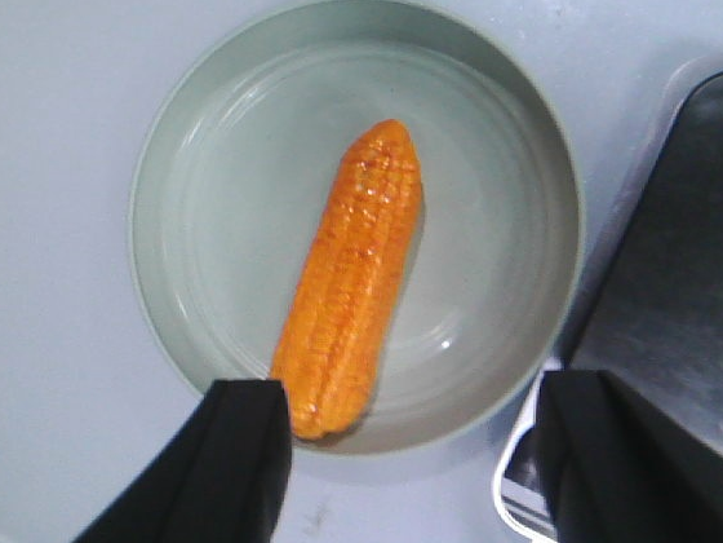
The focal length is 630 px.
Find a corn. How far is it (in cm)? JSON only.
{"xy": [327, 353], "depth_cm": 24.7}
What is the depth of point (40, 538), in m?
0.324
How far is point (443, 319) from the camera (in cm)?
27.7
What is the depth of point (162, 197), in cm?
28.7
